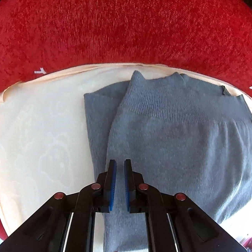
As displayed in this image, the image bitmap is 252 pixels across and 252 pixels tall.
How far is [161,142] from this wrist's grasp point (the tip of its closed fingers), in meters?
0.07

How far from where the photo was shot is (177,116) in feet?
0.58

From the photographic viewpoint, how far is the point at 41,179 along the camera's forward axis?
147mm

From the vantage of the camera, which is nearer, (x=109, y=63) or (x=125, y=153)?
(x=125, y=153)

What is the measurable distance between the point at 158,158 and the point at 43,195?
0.20m

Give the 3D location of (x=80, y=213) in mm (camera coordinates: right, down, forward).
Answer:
(-24, 48, 48)

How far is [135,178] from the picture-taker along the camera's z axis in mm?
94

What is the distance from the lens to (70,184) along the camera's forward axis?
0.15 m

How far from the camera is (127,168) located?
10.8 cm

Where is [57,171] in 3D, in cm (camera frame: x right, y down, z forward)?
(-10.9, 7.2, 15.4)

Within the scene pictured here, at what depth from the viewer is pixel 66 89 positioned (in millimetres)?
205

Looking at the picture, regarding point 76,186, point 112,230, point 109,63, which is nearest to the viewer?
point 112,230

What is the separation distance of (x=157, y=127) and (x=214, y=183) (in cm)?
14.2

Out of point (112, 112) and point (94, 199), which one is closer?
point (94, 199)

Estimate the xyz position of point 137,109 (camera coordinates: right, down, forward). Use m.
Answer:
(0.017, -0.024, 0.173)

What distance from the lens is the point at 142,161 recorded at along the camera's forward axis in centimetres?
14.7

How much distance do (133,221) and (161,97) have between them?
0.627 feet

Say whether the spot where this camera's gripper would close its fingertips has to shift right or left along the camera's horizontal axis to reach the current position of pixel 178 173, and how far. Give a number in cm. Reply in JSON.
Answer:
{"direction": "right", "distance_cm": 8.1}

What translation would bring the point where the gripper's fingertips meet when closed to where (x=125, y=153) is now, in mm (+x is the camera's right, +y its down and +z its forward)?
(5, -4, 19)

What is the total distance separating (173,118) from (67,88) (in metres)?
0.20

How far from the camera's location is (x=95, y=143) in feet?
0.52

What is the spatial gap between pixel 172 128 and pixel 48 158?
205 mm

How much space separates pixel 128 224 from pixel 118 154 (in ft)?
0.32

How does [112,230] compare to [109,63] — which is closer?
[112,230]

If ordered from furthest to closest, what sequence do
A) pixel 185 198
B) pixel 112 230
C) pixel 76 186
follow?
pixel 76 186
pixel 112 230
pixel 185 198

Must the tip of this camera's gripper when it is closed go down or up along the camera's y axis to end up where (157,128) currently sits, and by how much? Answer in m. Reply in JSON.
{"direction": "up", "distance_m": 0.037}

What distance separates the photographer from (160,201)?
2.43 inches
